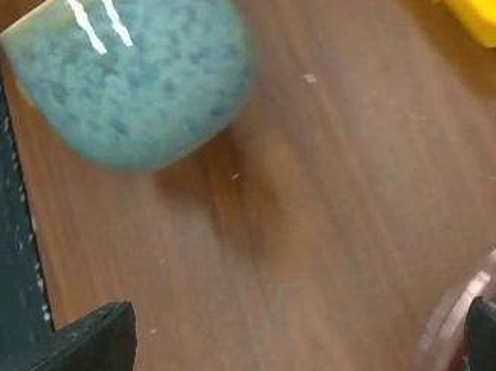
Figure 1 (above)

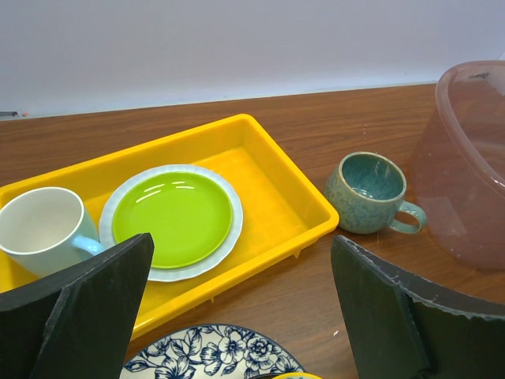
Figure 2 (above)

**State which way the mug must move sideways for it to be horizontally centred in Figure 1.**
right

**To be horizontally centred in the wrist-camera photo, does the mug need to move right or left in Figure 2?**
right

